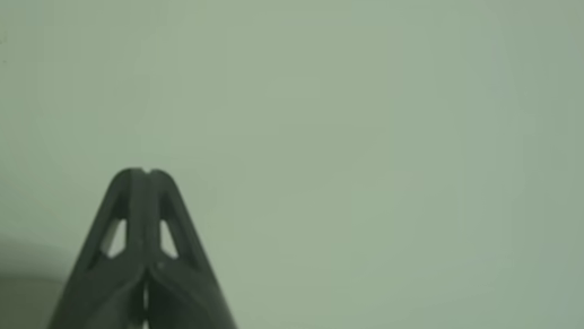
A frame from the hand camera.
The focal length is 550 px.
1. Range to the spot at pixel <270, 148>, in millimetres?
685 millimetres.
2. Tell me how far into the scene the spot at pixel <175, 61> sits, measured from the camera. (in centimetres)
That's 62.0 centimetres.
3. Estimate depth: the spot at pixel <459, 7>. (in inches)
I'd estimate 23.8 inches.
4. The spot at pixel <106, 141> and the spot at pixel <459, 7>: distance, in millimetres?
That's roughly 420 millimetres.
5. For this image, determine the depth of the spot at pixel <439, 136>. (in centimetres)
68.2 centimetres or so.
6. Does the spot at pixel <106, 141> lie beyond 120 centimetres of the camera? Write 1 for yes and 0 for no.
0
